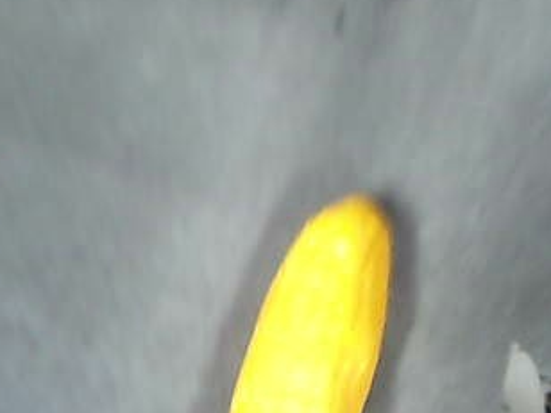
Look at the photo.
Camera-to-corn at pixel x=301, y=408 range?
roughly 23.7cm
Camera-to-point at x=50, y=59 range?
roughly 33.1cm
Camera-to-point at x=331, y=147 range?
roughly 29.2cm
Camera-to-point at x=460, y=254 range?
roughly 27.1cm
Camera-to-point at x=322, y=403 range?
roughly 23.8cm
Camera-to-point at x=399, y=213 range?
roughly 28.0cm
